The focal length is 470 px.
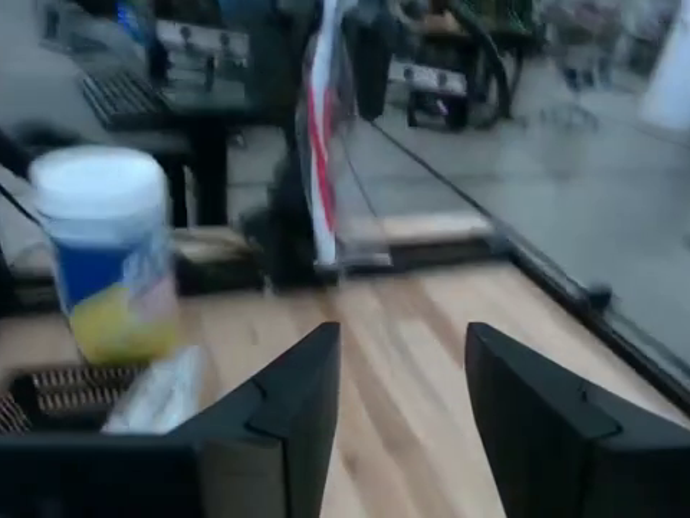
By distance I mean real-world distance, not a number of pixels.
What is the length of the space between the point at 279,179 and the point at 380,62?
0.347 m

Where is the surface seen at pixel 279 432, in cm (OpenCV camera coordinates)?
(-0.8, 2.2, 5.9)

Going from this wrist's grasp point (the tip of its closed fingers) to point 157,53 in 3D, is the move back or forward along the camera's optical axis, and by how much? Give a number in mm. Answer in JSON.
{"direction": "forward", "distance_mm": 141}

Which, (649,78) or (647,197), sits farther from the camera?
(649,78)

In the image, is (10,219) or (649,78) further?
(649,78)

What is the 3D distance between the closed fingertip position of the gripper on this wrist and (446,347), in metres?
0.492

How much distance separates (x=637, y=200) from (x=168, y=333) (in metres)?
3.966

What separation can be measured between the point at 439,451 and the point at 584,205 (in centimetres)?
341.8

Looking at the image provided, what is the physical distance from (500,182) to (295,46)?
362.9 cm

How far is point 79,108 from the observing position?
3.282 feet

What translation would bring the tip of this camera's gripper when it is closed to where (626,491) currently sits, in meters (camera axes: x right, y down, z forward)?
(0.018, 0.007, -0.058)

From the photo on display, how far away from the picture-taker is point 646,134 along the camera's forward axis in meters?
5.144

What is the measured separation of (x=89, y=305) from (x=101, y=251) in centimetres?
6.2

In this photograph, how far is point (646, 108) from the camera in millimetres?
5265

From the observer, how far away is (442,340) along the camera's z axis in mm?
592

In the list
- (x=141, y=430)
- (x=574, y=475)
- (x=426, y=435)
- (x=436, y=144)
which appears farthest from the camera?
(x=436, y=144)

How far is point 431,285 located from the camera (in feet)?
2.289

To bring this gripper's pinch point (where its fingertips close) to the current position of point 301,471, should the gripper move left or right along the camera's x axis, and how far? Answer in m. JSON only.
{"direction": "left", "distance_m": 0.020}

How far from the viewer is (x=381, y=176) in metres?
3.423

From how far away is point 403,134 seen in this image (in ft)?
14.201

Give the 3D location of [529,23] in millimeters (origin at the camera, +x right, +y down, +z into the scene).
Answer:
(1738, -2205, 4314)

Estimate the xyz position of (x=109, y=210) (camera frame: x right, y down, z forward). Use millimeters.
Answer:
(-196, -40, 396)

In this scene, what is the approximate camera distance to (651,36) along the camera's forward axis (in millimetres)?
5156

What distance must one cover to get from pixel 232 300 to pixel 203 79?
0.392m

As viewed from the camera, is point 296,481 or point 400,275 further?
point 400,275

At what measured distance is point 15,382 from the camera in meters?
0.411

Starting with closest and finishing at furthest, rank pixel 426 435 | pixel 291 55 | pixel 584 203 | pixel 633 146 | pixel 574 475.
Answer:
1. pixel 574 475
2. pixel 291 55
3. pixel 426 435
4. pixel 584 203
5. pixel 633 146
